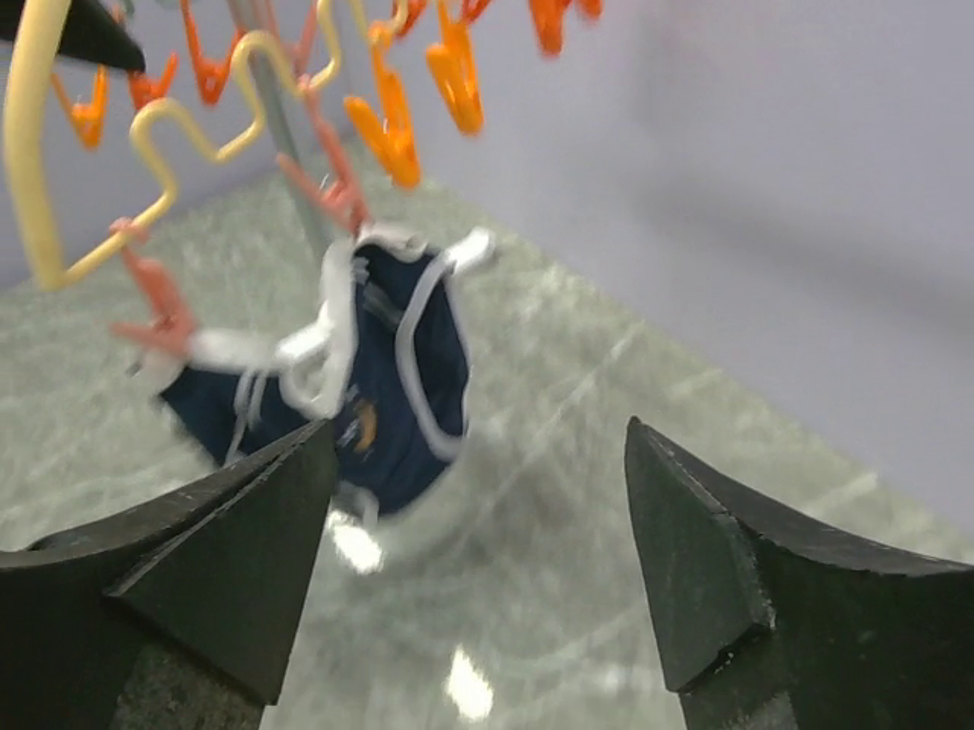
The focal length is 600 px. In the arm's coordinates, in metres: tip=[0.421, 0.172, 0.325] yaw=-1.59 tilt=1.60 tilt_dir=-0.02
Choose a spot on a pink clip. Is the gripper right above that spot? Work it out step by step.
Pink clip: at (343, 213)
Where the gripper would land: (513, 714)
Error right in the picture ~ -0.077 m
Error up in the picture ~ 0.171 m
Picture right, in the arm's axes = (cos(yaw), sin(yaw)) = (cos(-1.59), sin(-1.59)) = (-0.019, -1.000)
Picture up, in the arm's axes = (-sin(yaw), cos(yaw)) = (1.000, -0.019)
Move = error right * picture right + error up * picture up = -0.077 * (-0.019, -1.000) + 0.171 * (1.000, -0.019) = (0.172, 0.074) m
Goal = tip + move = (0.421, 0.172) + (0.172, 0.074) = (0.593, 0.246) m
Length of the move = sqrt(0.172**2 + 0.074**2) = 0.187 m
Lined up (within 0.02 m)? 0.187 >= 0.02, so no
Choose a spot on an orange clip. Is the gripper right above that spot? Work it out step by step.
Orange clip: at (390, 140)
Where the gripper would land: (513, 714)
Error right in the picture ~ -0.051 m
Error up in the picture ~ 0.188 m
Picture right, in the arm's axes = (cos(yaw), sin(yaw)) = (cos(-1.59), sin(-1.59)) = (-0.019, -1.000)
Picture up, in the arm's axes = (-sin(yaw), cos(yaw)) = (1.000, -0.019)
Move = error right * picture right + error up * picture up = -0.051 * (-0.019, -1.000) + 0.188 * (1.000, -0.019) = (0.189, 0.047) m
Goal = tip + move = (0.421, 0.172) + (0.189, 0.047) = (0.610, 0.219) m
Length of the move = sqrt(0.189**2 + 0.047**2) = 0.195 m
Lined up (within 0.02 m)? 0.195 >= 0.02, so no
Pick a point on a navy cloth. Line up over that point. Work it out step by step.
Navy cloth: at (387, 457)
Where the gripper would land: (513, 714)
Error right in the picture ~ -0.061 m
Error up in the picture ~ 0.087 m
Picture right, in the arm's axes = (cos(yaw), sin(yaw)) = (cos(-1.59), sin(-1.59)) = (-0.019, -1.000)
Picture up, in the arm's axes = (-sin(yaw), cos(yaw)) = (1.000, -0.019)
Move = error right * picture right + error up * picture up = -0.061 * (-0.019, -1.000) + 0.087 * (1.000, -0.019) = (0.088, 0.059) m
Goal = tip + move = (0.421, 0.172) + (0.088, 0.059) = (0.509, 0.231) m
Length of the move = sqrt(0.088**2 + 0.059**2) = 0.106 m
Lined up before the move (within 0.02 m)? 0.106 >= 0.02, so no
